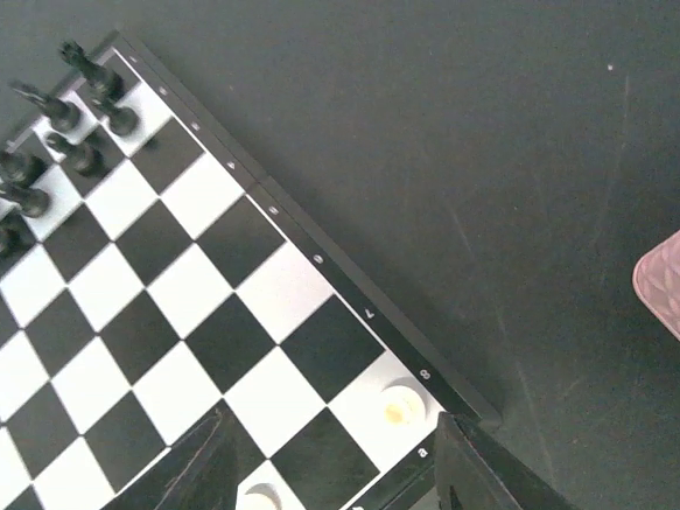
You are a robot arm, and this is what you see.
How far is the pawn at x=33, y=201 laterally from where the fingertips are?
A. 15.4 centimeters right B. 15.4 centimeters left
B.
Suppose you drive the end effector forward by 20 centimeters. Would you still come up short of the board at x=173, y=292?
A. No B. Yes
A.
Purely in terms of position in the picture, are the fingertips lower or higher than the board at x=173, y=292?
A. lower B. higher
A.
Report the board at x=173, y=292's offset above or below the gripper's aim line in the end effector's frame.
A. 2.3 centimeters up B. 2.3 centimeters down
B.
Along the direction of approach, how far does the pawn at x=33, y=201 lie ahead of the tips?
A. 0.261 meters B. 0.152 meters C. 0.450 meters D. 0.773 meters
B.
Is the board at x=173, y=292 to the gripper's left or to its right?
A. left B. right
A.
